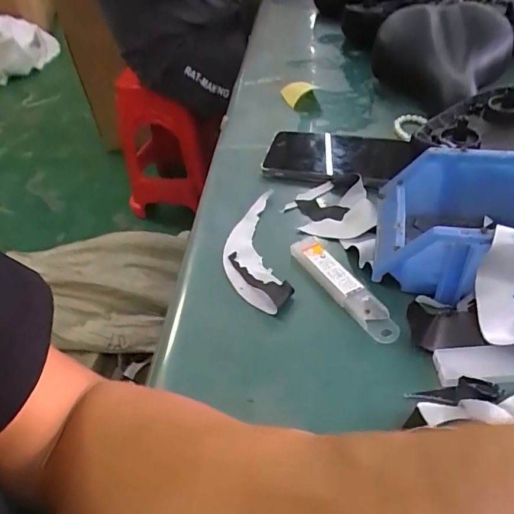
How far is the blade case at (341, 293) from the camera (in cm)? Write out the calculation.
Endpoints: (297, 241), (396, 340)
Physical size ≈ 12.0 cm
Apparent size = √((396 - 297)² + (340 - 241)²) = 140 px
Focal length ≈ 450 px
Distance = focal length × physical size / apparent size = 450 × 12.0 / 140 = 38.6 cm
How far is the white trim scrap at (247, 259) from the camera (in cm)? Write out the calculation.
Endpoints: (252, 204), (276, 314)
Physical size ≈ 10.7 cm
Apparent size = √((276 - 252)² + (314 - 204)²) = 113 px
Distance = focal length × physical size / apparent size = 450 × 10.7 / 113 = 42.6 cm
